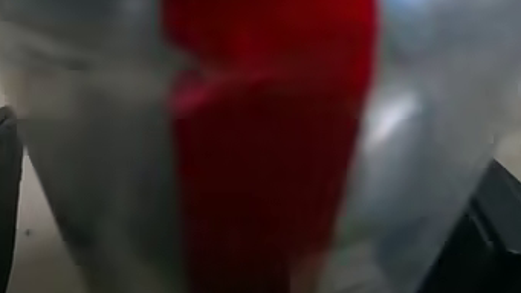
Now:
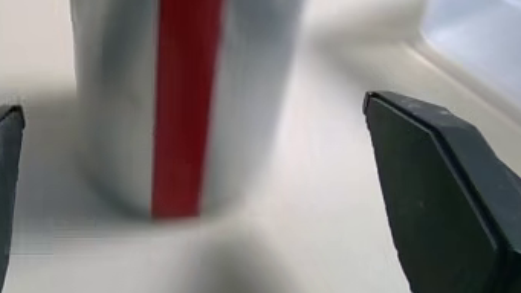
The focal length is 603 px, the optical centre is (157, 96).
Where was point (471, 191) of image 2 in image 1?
on the gripper
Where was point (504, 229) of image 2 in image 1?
on the gripper
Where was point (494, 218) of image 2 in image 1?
on the gripper
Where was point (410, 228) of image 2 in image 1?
on the gripper
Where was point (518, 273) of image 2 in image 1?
on the gripper
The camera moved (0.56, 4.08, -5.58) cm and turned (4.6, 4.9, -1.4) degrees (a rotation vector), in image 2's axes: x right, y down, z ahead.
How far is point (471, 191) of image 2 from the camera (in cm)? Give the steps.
In image 1: it moves with the camera, so can't triangulate
Depth ≈ 8.9 cm
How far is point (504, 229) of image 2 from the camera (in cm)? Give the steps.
In image 1: it moves with the camera, so can't triangulate
Depth ≈ 8.1 cm
